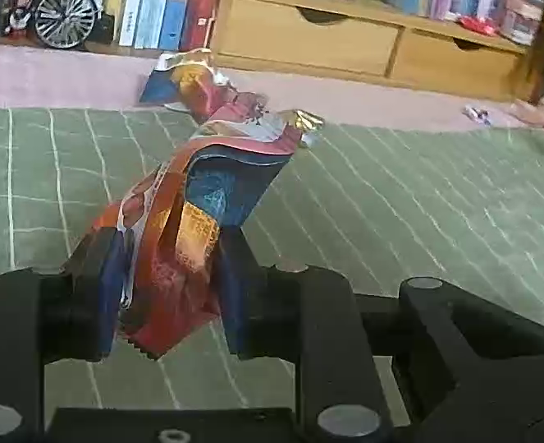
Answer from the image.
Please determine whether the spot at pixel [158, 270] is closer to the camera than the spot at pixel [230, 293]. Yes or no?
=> No.
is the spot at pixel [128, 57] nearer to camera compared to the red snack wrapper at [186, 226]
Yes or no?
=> No.
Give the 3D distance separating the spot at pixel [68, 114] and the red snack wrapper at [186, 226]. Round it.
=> Roughly 0.33 meters in a straight line.
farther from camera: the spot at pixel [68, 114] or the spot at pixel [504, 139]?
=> The spot at pixel [504, 139], I'd say.
